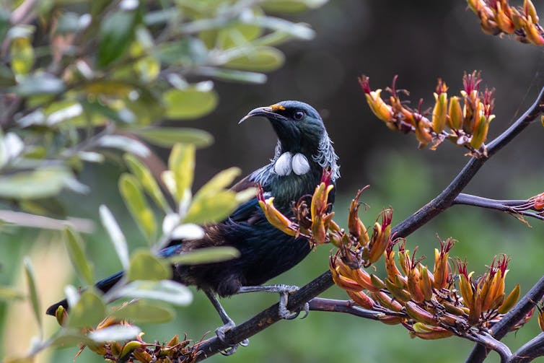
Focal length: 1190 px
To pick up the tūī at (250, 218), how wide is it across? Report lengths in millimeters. 72
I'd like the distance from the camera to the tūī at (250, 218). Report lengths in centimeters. 89.5
